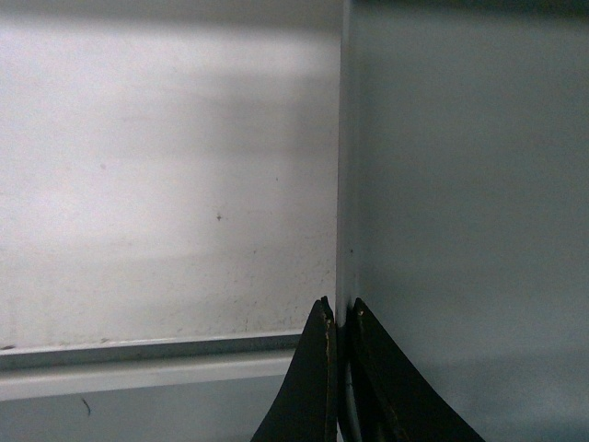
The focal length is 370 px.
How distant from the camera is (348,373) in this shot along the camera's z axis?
0.279 feet

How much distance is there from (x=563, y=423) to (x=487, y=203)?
0.071 m

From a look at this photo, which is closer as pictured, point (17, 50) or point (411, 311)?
point (411, 311)

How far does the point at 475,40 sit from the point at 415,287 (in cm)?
9.9

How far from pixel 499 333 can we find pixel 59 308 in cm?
16.8

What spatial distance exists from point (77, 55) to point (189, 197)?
0.278ft

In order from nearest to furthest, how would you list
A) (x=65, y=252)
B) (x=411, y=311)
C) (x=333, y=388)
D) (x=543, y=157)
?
(x=333, y=388)
(x=411, y=311)
(x=543, y=157)
(x=65, y=252)

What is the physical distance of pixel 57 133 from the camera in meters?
0.166

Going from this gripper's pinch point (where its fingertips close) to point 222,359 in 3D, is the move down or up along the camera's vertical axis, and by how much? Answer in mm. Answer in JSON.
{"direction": "down", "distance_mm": 31}

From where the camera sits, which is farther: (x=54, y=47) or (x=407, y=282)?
(x=54, y=47)

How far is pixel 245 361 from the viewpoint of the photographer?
0.155 metres

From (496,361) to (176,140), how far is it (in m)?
0.155

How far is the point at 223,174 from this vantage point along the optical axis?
17.4cm

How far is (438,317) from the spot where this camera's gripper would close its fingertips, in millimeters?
30

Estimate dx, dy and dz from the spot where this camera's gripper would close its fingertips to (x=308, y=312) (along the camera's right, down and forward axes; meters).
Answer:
(-0.007, 0.006, 0.025)

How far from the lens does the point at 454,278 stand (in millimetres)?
108

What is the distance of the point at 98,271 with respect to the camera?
0.524 ft

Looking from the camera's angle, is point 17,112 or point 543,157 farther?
point 17,112

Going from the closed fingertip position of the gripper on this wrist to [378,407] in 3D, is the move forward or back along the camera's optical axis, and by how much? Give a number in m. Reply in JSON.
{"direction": "back", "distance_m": 0.029}

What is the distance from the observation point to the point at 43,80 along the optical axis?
168mm

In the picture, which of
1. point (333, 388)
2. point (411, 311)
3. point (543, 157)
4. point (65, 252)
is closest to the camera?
point (333, 388)

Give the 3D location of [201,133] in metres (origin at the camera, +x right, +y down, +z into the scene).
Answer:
(-0.048, -0.045, 0.175)

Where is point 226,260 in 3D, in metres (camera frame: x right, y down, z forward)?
(-0.035, 0.014, 0.169)

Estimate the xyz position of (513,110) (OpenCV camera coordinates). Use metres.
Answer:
(0.074, -0.041, 0.131)

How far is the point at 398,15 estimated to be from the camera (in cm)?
13.2

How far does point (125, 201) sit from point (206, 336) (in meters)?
0.072

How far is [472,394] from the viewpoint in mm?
105
